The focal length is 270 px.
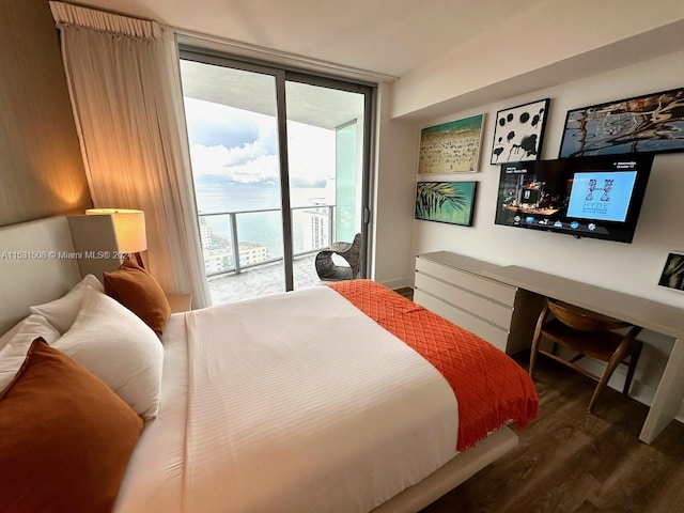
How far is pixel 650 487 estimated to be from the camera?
1344mm

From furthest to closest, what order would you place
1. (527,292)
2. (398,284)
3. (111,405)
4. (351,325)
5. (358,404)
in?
(398,284)
(527,292)
(351,325)
(358,404)
(111,405)

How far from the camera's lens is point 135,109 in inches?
83.8

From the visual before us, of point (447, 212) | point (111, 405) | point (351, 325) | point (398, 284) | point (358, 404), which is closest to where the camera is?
point (111, 405)

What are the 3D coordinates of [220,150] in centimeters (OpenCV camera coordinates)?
(-134, -118, 304)

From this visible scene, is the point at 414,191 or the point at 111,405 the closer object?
the point at 111,405

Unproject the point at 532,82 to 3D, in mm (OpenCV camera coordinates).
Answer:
(1449, -1319, 2080)

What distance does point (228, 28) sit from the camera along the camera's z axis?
2.11 m

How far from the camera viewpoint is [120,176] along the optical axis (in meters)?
2.17

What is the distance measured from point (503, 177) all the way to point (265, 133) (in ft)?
7.87

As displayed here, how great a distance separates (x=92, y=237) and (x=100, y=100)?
1.11 meters

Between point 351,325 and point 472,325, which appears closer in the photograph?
point 351,325

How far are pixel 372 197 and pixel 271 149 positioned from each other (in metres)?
1.31

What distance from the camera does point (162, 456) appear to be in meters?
0.84

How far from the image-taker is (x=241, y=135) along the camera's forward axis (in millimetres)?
3094

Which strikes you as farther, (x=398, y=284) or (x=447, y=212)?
(x=398, y=284)

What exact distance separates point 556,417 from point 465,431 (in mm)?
1113

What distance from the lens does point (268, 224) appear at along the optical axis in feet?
12.9

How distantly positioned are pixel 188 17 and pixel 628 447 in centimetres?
394

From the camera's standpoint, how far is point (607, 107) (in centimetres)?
182

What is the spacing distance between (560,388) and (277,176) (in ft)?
9.90

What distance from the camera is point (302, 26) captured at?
2.08 metres

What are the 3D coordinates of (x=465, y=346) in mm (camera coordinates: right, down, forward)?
(601, 440, 1334)
